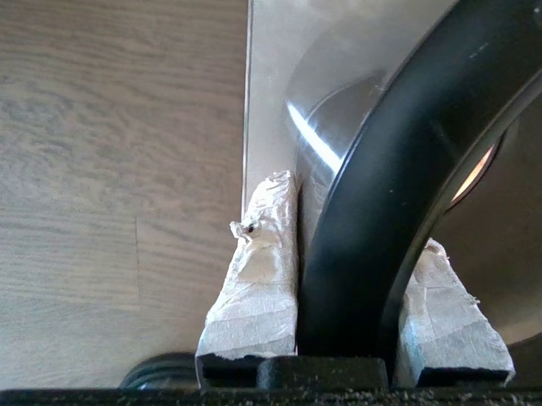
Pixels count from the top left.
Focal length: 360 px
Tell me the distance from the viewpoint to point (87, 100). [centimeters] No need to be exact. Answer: 43 centimeters
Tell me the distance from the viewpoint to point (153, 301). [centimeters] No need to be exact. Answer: 49 centimeters
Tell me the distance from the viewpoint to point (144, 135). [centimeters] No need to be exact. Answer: 44 centimeters
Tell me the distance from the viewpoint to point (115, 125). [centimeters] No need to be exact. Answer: 44 centimeters
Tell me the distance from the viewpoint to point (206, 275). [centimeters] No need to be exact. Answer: 47 centimeters
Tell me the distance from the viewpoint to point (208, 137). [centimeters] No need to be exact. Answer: 43 centimeters
